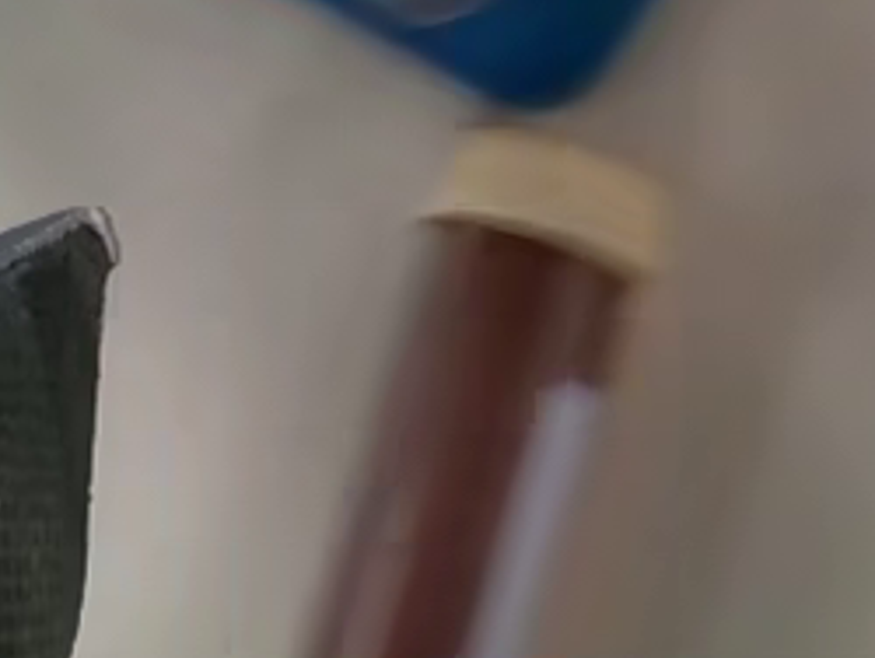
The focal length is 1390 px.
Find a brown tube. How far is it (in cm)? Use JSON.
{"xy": [474, 470], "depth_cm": 17.7}
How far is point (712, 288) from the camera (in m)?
0.198
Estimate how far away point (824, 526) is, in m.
0.186
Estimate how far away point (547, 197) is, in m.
0.193
